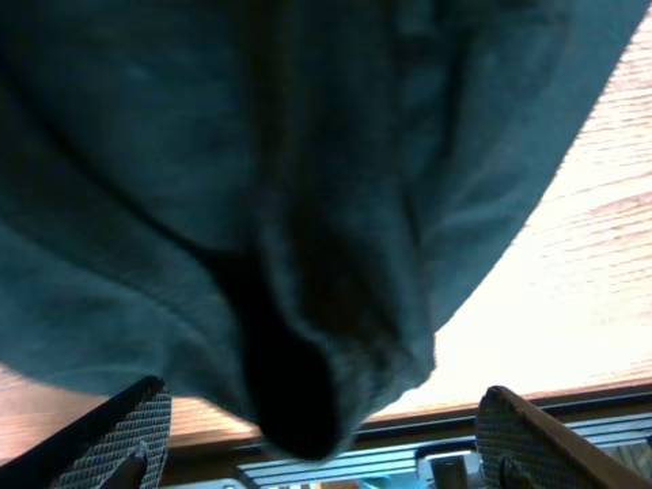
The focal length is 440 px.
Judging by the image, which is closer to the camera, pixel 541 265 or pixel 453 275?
pixel 453 275

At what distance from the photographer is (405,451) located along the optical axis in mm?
320

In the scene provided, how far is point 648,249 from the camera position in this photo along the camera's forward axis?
199 millimetres

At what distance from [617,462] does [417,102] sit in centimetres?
9.5

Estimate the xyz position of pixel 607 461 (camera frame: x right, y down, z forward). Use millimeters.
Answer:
(40, 31, 62)

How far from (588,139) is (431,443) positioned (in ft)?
0.790

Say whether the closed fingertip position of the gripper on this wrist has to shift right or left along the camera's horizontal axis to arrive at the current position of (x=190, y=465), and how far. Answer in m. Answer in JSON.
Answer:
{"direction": "left", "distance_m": 0.097}

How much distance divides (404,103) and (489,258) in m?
0.074

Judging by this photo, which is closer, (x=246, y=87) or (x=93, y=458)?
(x=93, y=458)

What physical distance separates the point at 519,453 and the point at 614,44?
0.110 meters

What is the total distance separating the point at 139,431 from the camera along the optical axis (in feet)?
0.266

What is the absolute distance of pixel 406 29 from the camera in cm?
11.2

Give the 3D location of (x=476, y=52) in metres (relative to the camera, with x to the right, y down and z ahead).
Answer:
(0.039, -0.050, 0.114)

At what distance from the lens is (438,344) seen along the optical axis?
250mm

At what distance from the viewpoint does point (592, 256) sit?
0.658 feet

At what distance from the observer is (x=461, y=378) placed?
282 mm

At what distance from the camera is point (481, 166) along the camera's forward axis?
13.4 cm

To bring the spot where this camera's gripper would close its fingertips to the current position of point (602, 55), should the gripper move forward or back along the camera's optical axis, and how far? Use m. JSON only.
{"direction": "forward", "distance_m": 0.025}

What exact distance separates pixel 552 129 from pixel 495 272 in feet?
0.286

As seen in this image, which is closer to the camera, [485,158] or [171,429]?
[485,158]

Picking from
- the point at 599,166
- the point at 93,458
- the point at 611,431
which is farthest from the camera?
the point at 611,431

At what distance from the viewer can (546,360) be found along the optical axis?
27.1cm

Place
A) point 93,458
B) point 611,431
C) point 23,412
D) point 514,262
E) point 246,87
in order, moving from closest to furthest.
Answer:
1. point 93,458
2. point 246,87
3. point 514,262
4. point 23,412
5. point 611,431

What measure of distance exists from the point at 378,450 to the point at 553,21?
292 mm

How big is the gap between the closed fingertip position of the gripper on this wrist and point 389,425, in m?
0.251

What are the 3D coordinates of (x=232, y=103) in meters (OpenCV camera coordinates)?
(-0.025, -0.038, 0.120)

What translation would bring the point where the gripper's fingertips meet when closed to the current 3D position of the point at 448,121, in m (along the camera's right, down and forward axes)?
(0.035, -0.069, 0.030)
